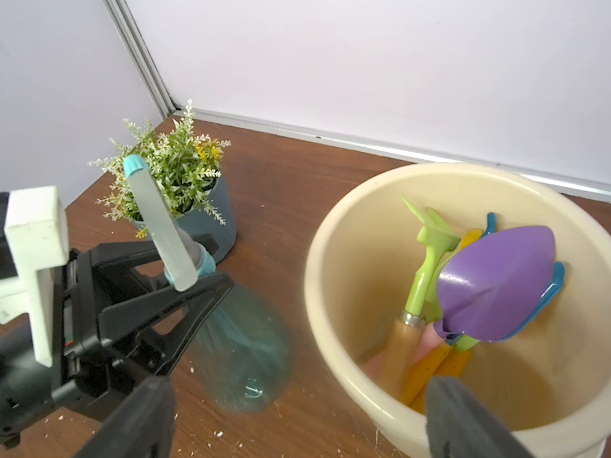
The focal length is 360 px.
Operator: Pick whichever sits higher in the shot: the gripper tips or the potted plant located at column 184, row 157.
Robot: In the shot, the potted plant located at column 184, row 157 appears higher than the gripper tips.
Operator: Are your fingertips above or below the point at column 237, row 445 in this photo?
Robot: The fingertips appear above the point at column 237, row 445 in the photo.
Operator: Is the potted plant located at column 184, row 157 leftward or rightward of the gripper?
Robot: Hmm, left.
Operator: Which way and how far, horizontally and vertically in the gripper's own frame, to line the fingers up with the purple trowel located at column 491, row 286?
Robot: Move the gripper 16.4 centimeters to the right and 10.8 centimeters down.
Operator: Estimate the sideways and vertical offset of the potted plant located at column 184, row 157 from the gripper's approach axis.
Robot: The alignment correction needed for the potted plant located at column 184, row 157 in the end effector's frame is 12.7 centimeters to the left and 8.4 centimeters down.
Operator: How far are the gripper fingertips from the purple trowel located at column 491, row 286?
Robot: It's 26.0 centimeters.
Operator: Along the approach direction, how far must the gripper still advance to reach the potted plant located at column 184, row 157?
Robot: 36.7 centimeters ahead.
